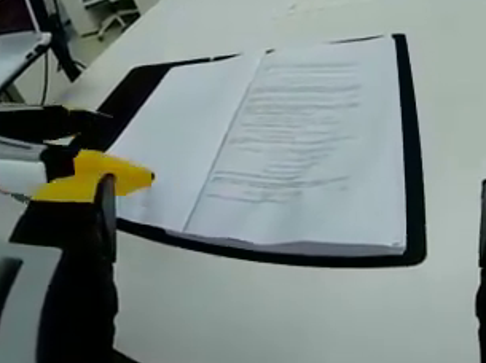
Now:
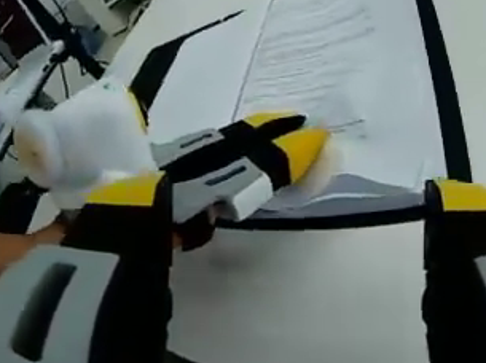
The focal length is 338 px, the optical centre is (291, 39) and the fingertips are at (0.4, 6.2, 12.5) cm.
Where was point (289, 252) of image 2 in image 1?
[252, 278]
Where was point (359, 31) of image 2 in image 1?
[343, 102]
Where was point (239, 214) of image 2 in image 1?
[207, 238]
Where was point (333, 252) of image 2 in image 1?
[295, 284]
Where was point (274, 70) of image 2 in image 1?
[261, 119]
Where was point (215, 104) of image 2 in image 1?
[200, 137]
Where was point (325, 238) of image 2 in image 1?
[289, 272]
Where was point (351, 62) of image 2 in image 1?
[332, 129]
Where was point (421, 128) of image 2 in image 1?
[387, 200]
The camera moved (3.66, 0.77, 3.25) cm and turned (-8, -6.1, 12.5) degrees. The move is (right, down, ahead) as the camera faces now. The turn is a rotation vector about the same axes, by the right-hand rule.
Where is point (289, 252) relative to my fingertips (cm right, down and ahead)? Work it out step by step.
Same point in image 1: (252, 278)
Lens distortion: too large to triangulate
Estimated depth ≈ 19.6 cm
Right of the camera ≈ -0.2 cm
Down from the camera ≈ 14.5 cm
From the fingertips = (right, down, depth) - fingertips = (-0.2, 14.5, 19.6) - (0.4, 6.2, 12.5) = (-0.6, 8.3, 7.1) cm
Would closing now pinch that exact spot? no
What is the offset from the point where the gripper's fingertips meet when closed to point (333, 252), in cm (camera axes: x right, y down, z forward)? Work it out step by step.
Same point in image 1: (295, 284)
Lens distortion: too large to triangulate
Estimated depth ≈ 18.2 cm
Right of the camera ≈ 2.6 cm
Down from the camera ≈ 13.5 cm
From the fingertips = (right, down, depth) - fingertips = (2.6, 13.5, 18.2) - (0.4, 6.2, 12.5) = (2.2, 7.3, 5.7) cm
Would closing now pinch that exact spot? no
